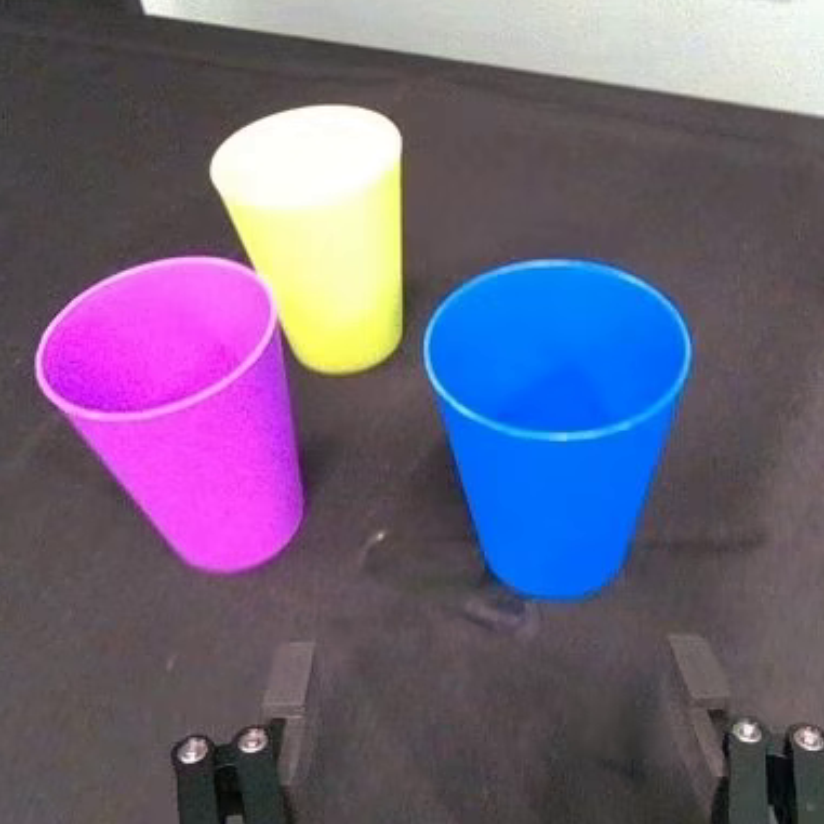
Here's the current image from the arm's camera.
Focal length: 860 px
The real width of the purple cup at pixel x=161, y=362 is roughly 56 millimeters.
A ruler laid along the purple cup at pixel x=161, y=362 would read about 91 millimeters.
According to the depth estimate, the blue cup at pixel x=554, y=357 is 243 millimeters from the camera.
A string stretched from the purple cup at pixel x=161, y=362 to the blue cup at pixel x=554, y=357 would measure 120 millimeters.
